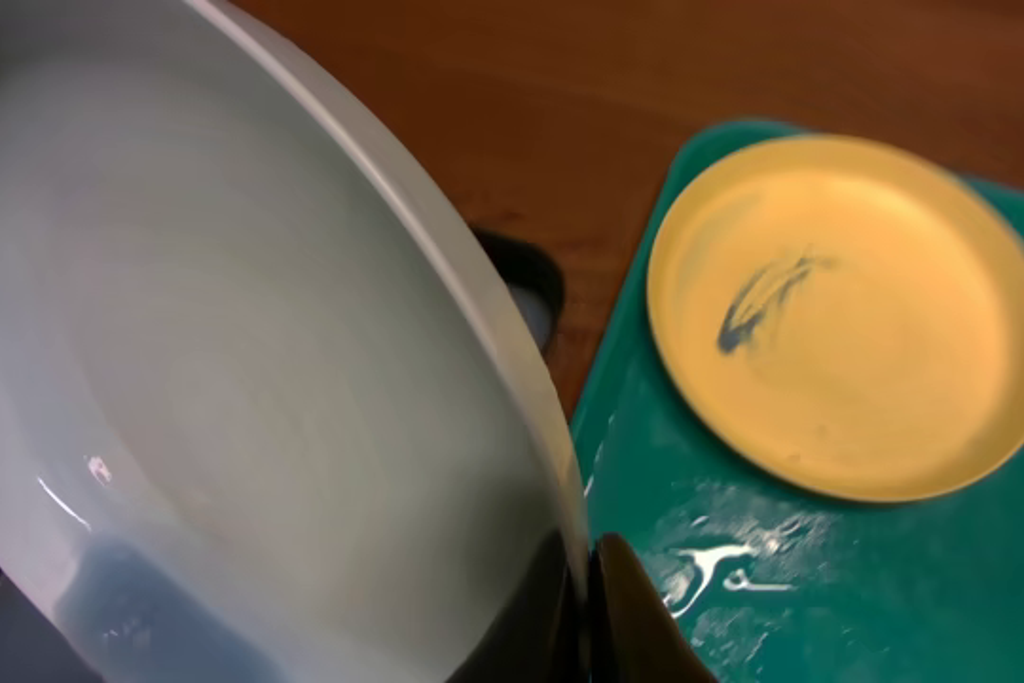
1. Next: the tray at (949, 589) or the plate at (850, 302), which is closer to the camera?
The closer one is the tray.
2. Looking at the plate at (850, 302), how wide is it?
roughly 18.7 cm
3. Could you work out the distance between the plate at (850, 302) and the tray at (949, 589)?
I get 13.2 cm.
